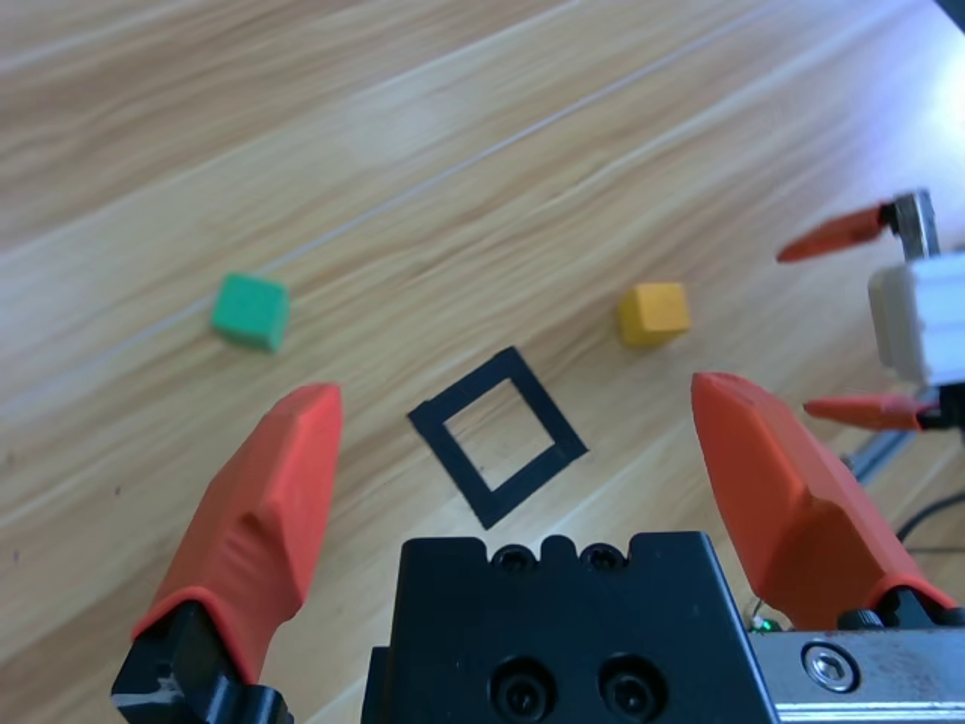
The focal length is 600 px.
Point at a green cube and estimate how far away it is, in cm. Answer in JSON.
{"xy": [249, 315], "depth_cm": 39.9}
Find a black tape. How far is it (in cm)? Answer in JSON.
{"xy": [490, 506], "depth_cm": 43.7}
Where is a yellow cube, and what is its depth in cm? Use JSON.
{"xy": [652, 312], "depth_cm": 46.0}
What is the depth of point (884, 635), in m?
0.071
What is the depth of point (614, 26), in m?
0.580
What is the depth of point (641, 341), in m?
0.482
